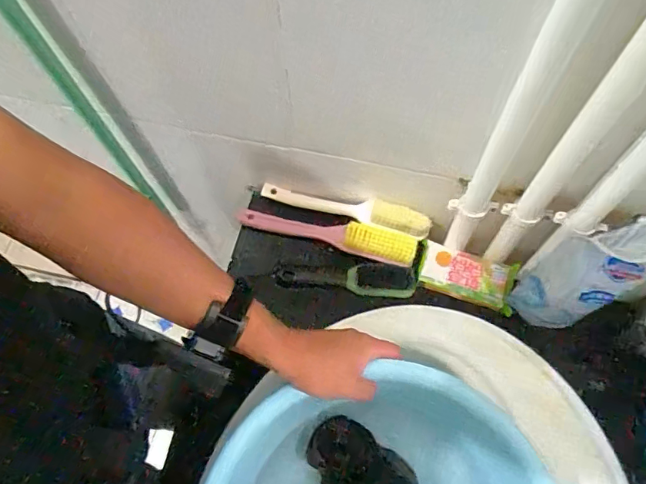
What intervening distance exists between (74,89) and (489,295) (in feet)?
1.680

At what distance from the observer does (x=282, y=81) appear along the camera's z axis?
476 mm

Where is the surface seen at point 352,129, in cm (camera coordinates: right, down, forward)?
(3.2, -12.1, 51.6)

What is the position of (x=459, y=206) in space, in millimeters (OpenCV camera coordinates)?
(147, -38, 518)

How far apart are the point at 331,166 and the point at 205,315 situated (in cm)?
24.0

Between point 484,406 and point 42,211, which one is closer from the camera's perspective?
point 42,211

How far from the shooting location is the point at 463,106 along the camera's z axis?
0.462m

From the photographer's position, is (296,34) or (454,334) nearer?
(296,34)

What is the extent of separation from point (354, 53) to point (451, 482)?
1.509 feet

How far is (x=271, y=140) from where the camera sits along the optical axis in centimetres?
55.0

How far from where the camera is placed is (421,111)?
0.483 m

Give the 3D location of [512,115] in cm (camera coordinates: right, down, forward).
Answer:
(17.7, -11.8, 45.0)

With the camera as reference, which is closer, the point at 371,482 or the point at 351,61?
the point at 351,61

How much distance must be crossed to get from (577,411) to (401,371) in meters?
0.200

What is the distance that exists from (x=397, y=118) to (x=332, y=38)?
4.35 inches

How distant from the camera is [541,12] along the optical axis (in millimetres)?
350

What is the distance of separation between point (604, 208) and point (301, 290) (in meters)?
0.342

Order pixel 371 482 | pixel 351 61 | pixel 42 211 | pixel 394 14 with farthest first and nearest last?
pixel 371 482 > pixel 351 61 > pixel 394 14 > pixel 42 211

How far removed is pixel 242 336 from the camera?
431 millimetres

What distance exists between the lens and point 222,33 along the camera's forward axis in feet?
1.443

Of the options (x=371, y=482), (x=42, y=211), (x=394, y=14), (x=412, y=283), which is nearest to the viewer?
(x=42, y=211)

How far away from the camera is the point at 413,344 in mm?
565

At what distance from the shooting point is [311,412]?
1.752 ft
